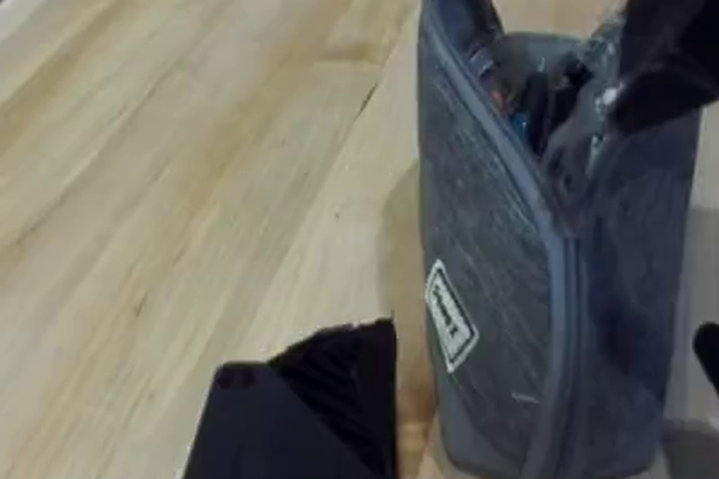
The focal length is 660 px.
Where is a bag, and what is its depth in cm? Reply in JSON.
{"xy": [554, 224], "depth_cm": 18.6}
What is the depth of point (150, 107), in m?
0.398
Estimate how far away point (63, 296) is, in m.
0.312
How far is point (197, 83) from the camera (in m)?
0.410
